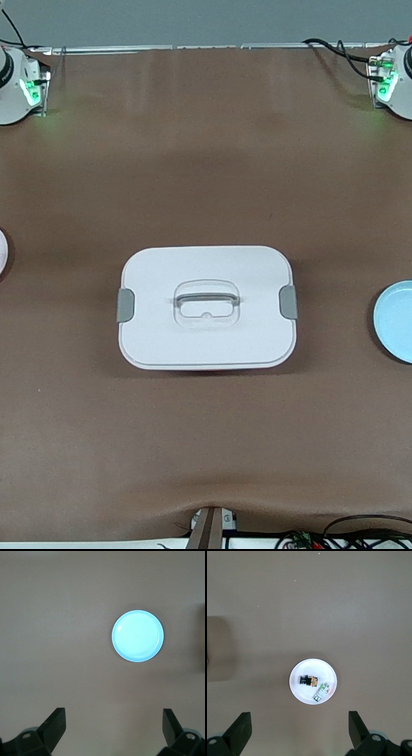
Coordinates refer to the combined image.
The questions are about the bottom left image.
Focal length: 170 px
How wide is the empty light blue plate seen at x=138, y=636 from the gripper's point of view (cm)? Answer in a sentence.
The empty light blue plate seen at x=138, y=636 is approximately 18.7cm in width.

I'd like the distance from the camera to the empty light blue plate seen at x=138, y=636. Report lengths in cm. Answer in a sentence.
The range from the camera to the empty light blue plate seen at x=138, y=636 is 60.6cm.

